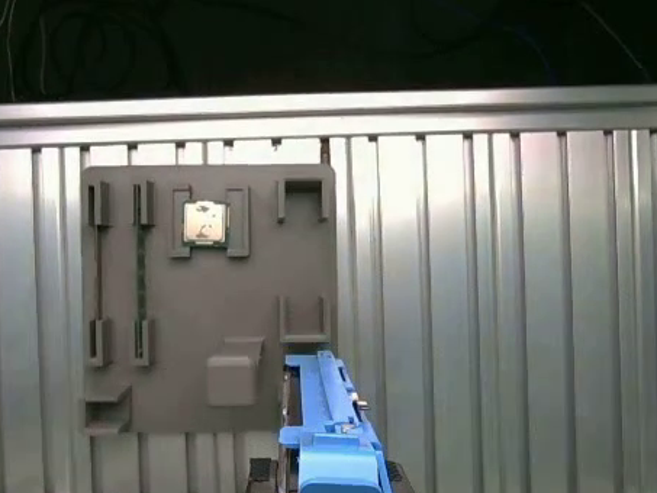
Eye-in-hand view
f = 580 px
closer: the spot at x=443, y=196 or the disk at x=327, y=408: The disk at x=327, y=408
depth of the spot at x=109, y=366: 44.8 centimetres
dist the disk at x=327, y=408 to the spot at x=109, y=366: 32.1 centimetres
